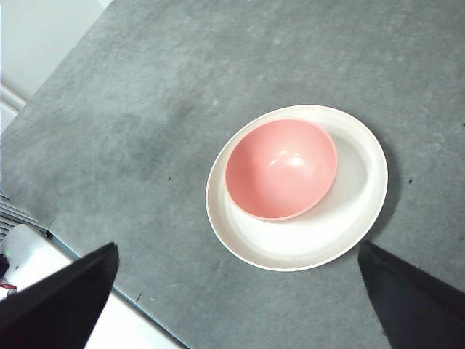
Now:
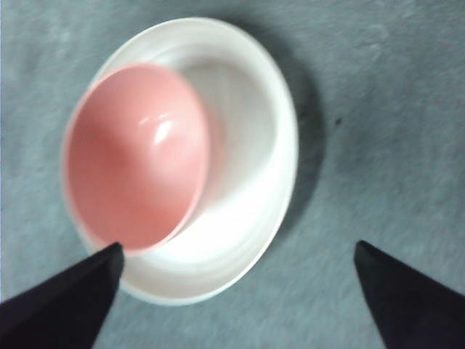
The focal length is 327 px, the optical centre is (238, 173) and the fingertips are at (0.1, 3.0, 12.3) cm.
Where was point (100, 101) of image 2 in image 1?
[256, 136]
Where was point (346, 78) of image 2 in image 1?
[417, 158]
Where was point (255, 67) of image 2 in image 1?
[357, 139]
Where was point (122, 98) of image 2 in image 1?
[270, 137]
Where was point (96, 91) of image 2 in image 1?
[257, 129]
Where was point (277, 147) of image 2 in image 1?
[368, 187]
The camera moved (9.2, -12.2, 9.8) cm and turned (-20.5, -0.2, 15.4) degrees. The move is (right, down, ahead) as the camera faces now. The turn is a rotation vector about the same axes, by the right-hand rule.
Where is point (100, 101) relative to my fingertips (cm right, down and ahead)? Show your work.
In image 1: (256, 136)
Lens distortion: small
Corrected for the turn = (256, 136) rotated by (20.5, 0.2, -15.4) degrees = (231, 4)
Disparity in x = 231 - 100 = 131 px
Pixels from centre = 231 - 238 = -7 px
Depth = (focal length × move right - pixels from centre × move ahead) / disparity = (327 × 9.2 - (-7) × 9.8) / 131 = (3008.4 - (-68.6)) / 131 = 3077 / 131 = 23.5 cm
Right of the camera = (x - centre x) × depth / focal length = (100 - 238) × 23.5 / 327 = -9.9 cm
Down from the camera = (y - centre y) × depth / focal length = (101 - 173) × 23.5 / 327 = -5.2 cm
From the fingertips = (right, down, depth) - fingertips = (-9.9, -5.2, 23.5) - (0.1, 3.0, 12.3) = (-10.0, -8.2, 11.2) cm
Would closing now pinch that exact spot? no
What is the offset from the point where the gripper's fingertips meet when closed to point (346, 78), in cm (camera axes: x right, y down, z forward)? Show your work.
In image 1: (417, 158)
Lens distortion: small
Corrected for the turn = (417, 158) rotated by (20.5, 0.2, -15.4) degrees = (411, -21)
Disparity in y = -21 - 78 = -99 px
Pixels from centre = -21 - 173 = -194 px
Depth = (focal length × move down - pixels from centre × move ahead) / disparity = (327 × (-12.2) - (-194) × 9.8) / (-99) = (-3989.4 - (-1901.2)) / (-99) = -2088.2 / (-99) = 21.1 cm
Right of the camera = (x - centre x) × depth / focal length = (346 - 238) × 21.1 / 327 = 7.0 cm
Down from the camera = (y - centre y) × depth / focal length = (78 - 173) × 21.1 / 327 = -6.1 cm
From the fingertips = (right, down, depth) - fingertips = (7.0, -6.1, 21.1) - (0.1, 3.0, 12.3) = (6.9, -9.1, 8.8) cm
Would closing now pinch that exact spot? no
